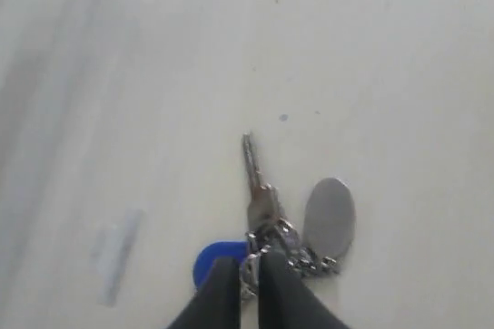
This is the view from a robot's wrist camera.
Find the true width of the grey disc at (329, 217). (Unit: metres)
~0.023 m
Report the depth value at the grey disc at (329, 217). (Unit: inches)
~8.4 in
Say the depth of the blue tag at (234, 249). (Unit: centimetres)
~22.8 cm
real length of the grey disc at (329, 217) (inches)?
~1.5 in
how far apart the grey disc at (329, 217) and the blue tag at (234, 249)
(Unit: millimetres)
~50 mm
